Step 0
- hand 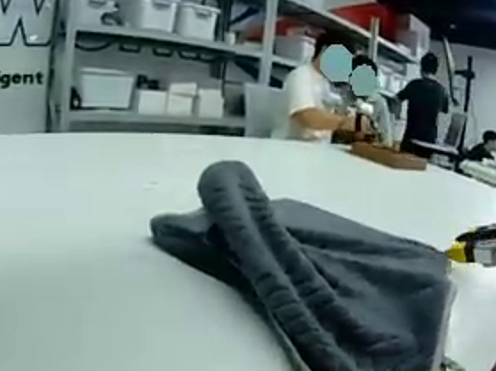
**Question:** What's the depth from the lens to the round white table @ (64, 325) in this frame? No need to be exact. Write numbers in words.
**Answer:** Two hundred forty-seven millimetres

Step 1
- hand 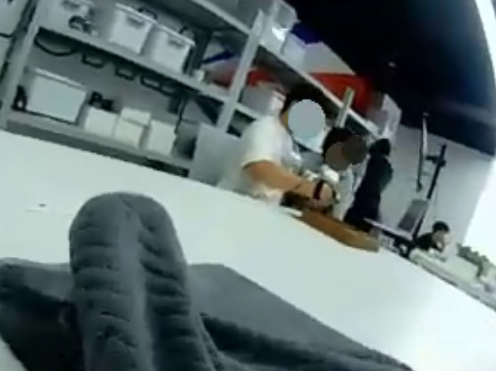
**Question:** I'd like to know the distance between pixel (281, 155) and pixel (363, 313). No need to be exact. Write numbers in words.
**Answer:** One thousand two hundred eighty-two millimetres

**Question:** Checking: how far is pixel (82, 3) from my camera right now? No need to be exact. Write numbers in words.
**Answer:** One thousand nine hundred thirty-one millimetres

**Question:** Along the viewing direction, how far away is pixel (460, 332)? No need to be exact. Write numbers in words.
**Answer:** Seven hundred forty-seven millimetres

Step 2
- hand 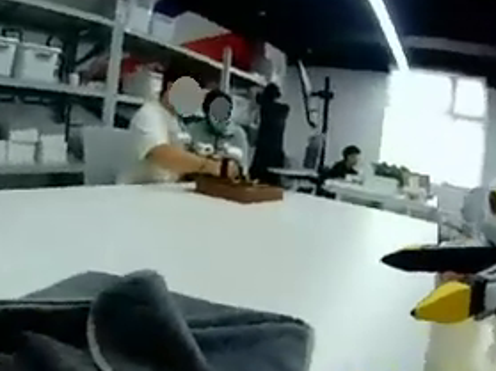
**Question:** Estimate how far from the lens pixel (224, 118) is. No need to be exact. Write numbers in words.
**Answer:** Two thousand five hundred seventy-six millimetres

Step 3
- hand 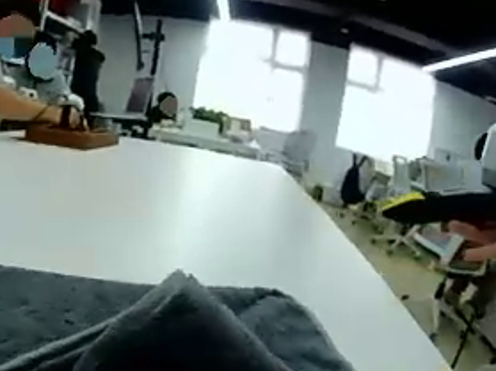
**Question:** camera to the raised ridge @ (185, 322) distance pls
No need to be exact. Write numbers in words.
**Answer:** One hundred twenty-six millimetres

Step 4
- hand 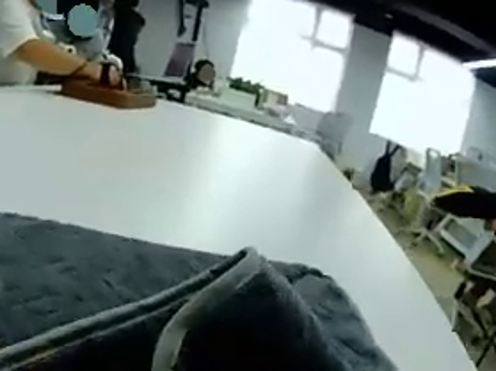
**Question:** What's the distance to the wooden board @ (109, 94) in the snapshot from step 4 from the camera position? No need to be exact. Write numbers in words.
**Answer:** One thousand one hundred thirty-nine millimetres

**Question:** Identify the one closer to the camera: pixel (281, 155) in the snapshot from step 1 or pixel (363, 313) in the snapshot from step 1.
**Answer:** Pixel (363, 313) in the snapshot from step 1

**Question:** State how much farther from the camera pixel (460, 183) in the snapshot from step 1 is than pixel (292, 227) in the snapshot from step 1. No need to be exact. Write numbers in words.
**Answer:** Four thousand seven hundred eighty-six millimetres

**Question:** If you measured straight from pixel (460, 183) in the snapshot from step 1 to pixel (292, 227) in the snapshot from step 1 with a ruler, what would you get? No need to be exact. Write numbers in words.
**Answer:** Six thousand seventy-two millimetres

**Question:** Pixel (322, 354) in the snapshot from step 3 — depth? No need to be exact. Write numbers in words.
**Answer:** Two hundred sixty-nine millimetres

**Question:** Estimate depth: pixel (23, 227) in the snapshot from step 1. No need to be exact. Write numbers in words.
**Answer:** Three hundred forty-three millimetres

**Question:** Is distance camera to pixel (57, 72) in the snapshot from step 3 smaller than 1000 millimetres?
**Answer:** No

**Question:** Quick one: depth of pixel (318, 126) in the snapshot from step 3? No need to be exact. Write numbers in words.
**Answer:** Six thousand four hundred sixteen millimetres

